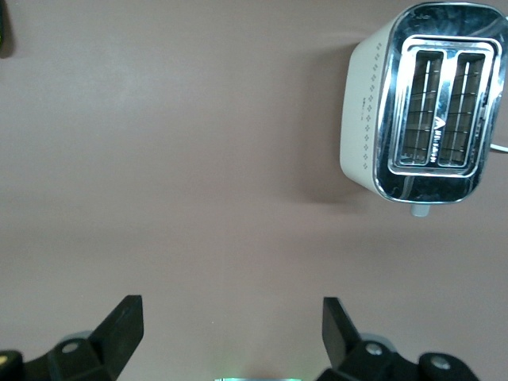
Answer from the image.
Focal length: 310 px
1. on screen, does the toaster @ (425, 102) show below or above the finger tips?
The toaster @ (425, 102) appears above the finger tips in the frame.
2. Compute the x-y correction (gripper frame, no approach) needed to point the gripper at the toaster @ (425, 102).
It's 23 cm to the right and 15 cm up in the gripper's frame.
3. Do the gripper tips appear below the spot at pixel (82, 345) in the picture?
No.
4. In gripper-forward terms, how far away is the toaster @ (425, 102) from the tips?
Roughly 25 cm ahead of the tips.
